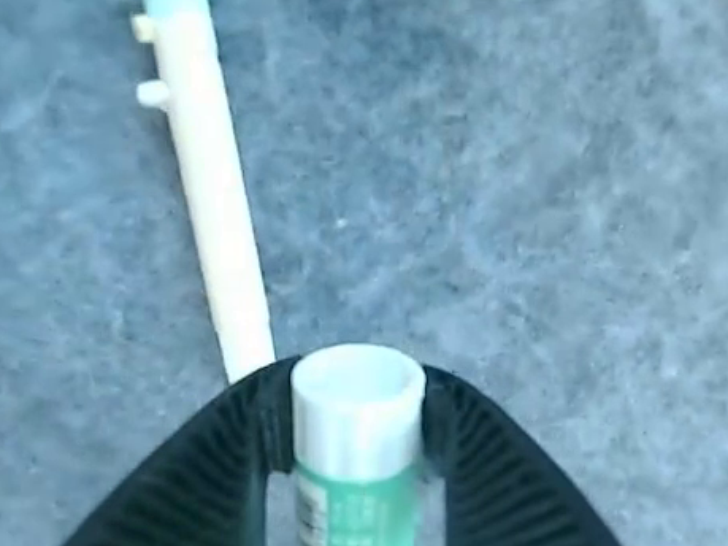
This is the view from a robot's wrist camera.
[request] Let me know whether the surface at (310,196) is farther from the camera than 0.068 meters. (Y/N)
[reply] Y
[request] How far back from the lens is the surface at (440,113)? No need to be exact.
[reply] approx. 0.15 meters
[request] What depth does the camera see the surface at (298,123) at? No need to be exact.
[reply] approx. 0.15 meters
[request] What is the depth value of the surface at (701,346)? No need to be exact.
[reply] approx. 0.16 meters
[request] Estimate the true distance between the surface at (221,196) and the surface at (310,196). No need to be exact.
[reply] approx. 0.02 meters
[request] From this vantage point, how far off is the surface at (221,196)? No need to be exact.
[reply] approx. 0.15 meters
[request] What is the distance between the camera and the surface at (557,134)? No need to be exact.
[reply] approx. 0.15 meters
